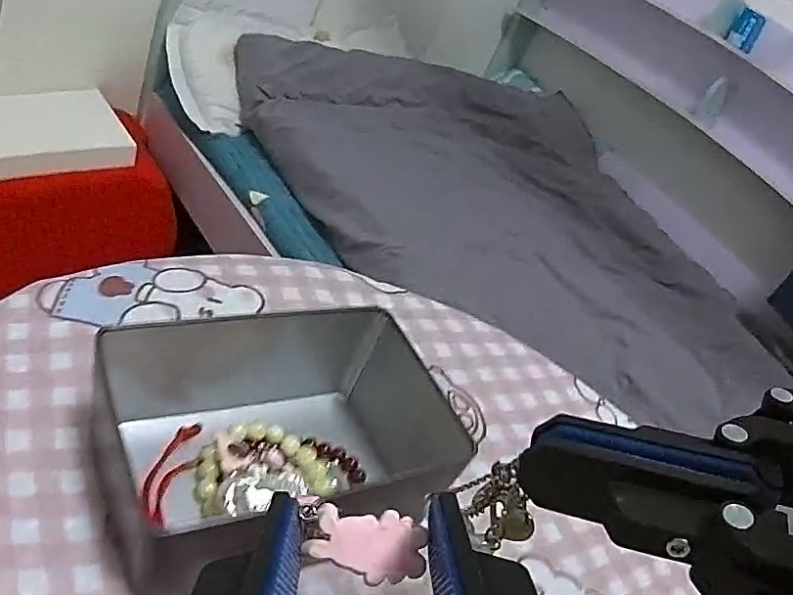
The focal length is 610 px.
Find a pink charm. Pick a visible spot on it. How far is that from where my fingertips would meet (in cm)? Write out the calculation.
Where the fingertips would meet: pixel (362, 518), depth ≈ 13.1 cm
Pink charm: pixel (385, 545), depth ≈ 12.1 cm
Forward = object depth - fingertip depth = 12.1 - 13.1 = -1.0 cm
Right of the fingertips ≈ 0.5 cm
Down from the fingertips ≈ 0.3 cm
Total distance = √(forward² + right² + down²) = √((-1.0)² + 0.5² + 0.3²) = 1.2 cm
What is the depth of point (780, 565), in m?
0.084
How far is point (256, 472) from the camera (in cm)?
26.7
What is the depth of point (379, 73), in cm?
124.8
